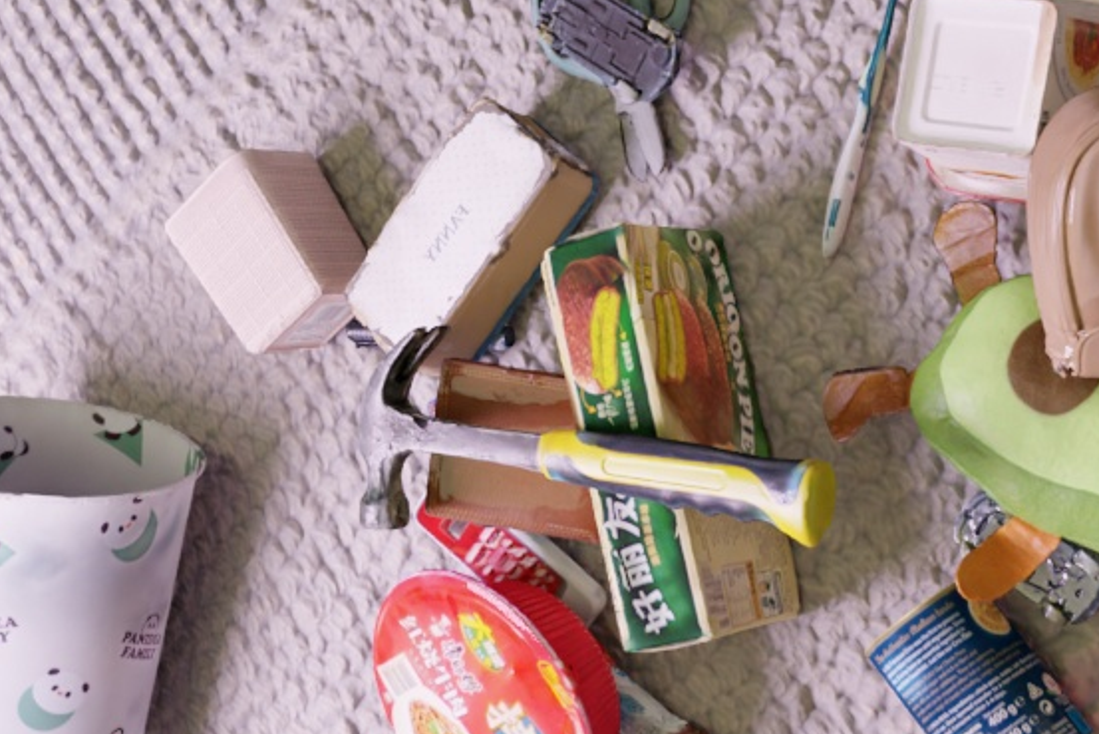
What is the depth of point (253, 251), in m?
1.182
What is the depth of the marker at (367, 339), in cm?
120.8
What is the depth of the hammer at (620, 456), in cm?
101.1
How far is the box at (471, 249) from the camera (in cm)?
115.3
